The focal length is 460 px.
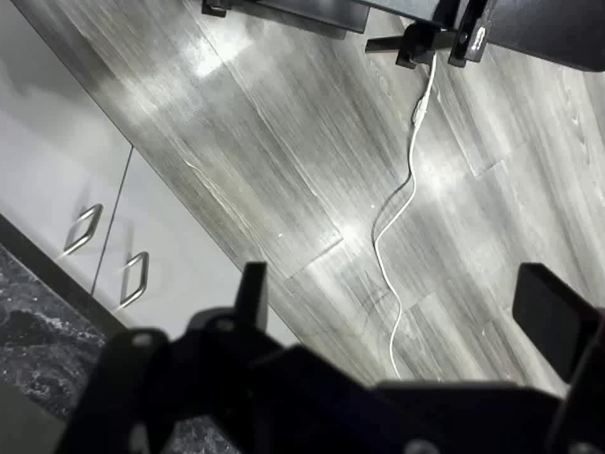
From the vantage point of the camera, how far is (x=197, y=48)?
43.74 inches

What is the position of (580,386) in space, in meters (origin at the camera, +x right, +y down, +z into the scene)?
(0.052, 0.030, 0.087)

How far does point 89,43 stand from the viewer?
1.024 metres

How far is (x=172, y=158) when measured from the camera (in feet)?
3.874

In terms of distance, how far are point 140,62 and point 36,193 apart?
0.697 metres

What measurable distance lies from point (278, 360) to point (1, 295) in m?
0.370

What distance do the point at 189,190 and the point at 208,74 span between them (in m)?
0.300

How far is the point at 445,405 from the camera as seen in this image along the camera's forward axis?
9.0 centimetres

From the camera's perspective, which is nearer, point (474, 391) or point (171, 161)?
point (474, 391)

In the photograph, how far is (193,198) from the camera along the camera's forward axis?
4.070 feet

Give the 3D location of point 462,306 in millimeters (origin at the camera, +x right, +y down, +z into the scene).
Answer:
(615, 305, 1781)

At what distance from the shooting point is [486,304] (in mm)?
1815

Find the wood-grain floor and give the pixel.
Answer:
(287,145)

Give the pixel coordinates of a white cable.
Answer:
(379, 253)

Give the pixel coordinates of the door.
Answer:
(179, 246)

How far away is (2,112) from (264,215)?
84.2cm

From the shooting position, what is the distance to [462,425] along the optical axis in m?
0.085

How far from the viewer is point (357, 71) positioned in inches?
49.62

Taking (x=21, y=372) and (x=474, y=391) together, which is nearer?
(x=474, y=391)

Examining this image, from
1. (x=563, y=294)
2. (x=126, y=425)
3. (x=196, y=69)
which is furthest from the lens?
(x=196, y=69)
